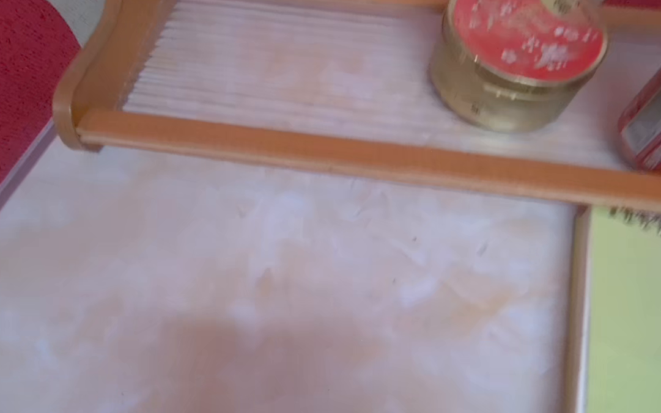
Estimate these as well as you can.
| the surface at x=139, y=341 camera range | 7 in. |
| the surface at x=467, y=404 camera range | 7 in. |
| the surface at x=650, y=399 camera range | 7 in. |
| the surface at x=362, y=247 camera range | 9 in. |
